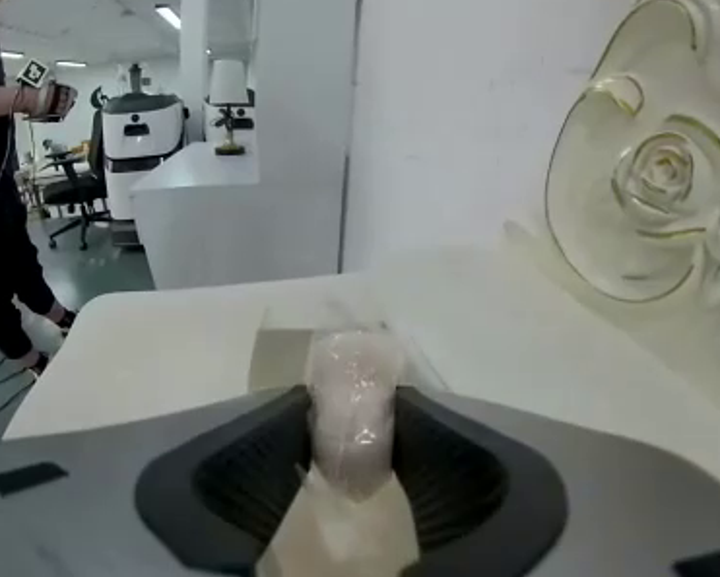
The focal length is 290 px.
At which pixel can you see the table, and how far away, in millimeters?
(181,344), 249 millimeters

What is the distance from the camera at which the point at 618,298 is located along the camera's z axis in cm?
14.9

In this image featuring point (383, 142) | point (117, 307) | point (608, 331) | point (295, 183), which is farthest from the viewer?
point (295, 183)

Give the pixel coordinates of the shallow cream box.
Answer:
(272, 358)

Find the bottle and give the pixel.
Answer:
(350, 408)

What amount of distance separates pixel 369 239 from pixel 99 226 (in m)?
2.714

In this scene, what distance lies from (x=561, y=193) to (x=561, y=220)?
1.9cm

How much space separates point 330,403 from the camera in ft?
0.337

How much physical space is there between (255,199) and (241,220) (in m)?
0.077

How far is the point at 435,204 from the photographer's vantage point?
1.372 ft

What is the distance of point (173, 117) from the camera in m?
1.481

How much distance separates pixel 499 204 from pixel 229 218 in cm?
72.0

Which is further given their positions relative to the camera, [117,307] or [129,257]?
[129,257]

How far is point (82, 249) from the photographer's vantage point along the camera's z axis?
1.734 meters

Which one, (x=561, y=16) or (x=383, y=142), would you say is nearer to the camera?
(x=561, y=16)

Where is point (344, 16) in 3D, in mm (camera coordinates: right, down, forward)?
(-34, -678, 547)

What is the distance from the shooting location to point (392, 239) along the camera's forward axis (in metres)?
0.581

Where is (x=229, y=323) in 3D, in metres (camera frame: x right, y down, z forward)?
(-0.128, 0.037, 0.277)

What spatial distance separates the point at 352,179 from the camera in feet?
2.566

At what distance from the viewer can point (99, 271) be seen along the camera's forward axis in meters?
1.578
